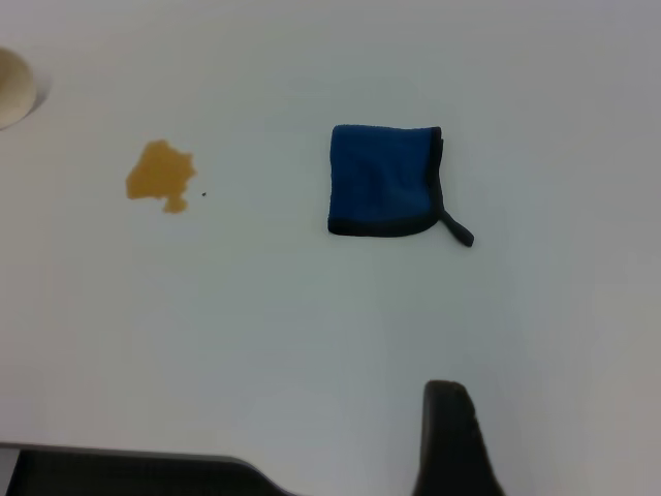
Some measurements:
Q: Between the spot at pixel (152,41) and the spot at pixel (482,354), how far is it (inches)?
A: around 19.7 in
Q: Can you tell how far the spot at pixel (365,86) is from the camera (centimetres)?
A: around 65.6 cm
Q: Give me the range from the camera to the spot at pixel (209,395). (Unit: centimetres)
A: around 48.5 cm
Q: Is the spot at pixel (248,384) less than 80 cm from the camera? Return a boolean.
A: true
